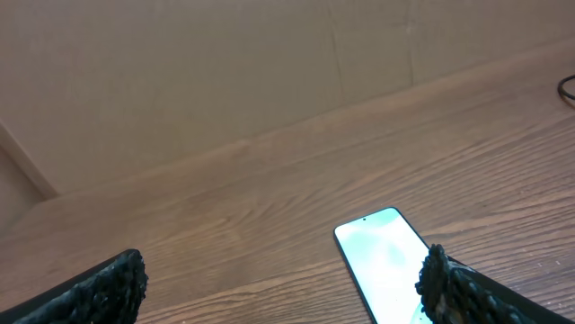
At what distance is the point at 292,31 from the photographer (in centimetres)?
54.5

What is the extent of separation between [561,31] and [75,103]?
0.99m

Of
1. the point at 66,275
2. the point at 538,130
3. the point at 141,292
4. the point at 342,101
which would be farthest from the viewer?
the point at 342,101

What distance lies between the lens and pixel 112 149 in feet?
2.01

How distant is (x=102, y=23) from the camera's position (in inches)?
19.95

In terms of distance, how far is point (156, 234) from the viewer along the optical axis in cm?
42.2

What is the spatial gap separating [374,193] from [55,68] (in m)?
0.60

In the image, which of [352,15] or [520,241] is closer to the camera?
[520,241]

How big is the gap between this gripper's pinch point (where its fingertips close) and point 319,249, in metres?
0.23

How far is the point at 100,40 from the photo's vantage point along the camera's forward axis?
20.39 inches

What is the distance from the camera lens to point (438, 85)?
57.7 centimetres

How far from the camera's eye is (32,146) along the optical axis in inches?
23.38

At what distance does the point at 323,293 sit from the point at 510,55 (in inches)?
25.20

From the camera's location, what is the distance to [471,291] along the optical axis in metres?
0.07

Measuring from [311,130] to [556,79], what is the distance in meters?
0.41

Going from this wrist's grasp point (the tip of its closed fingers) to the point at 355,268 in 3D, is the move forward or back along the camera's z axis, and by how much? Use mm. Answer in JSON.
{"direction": "forward", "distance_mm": 179}

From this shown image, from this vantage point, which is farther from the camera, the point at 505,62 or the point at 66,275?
the point at 505,62

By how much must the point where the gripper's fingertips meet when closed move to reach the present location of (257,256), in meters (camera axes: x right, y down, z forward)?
(-0.034, 0.072, 0.236)

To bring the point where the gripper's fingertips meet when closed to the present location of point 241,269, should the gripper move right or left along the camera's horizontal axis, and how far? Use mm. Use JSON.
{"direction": "left", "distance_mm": 51}

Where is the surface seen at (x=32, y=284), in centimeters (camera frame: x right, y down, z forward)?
(-35.8, 17.1, 40.5)

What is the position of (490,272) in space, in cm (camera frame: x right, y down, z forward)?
(16.9, 9.1, 24.1)

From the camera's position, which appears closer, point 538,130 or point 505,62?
point 538,130

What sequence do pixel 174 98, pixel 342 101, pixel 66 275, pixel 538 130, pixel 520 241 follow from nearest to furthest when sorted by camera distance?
1. pixel 520 241
2. pixel 538 130
3. pixel 66 275
4. pixel 174 98
5. pixel 342 101

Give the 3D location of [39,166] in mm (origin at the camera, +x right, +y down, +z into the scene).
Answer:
(-529, 9, 616)

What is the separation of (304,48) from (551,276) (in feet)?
1.60

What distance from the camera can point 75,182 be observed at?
2.098 feet

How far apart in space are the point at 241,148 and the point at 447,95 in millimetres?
401
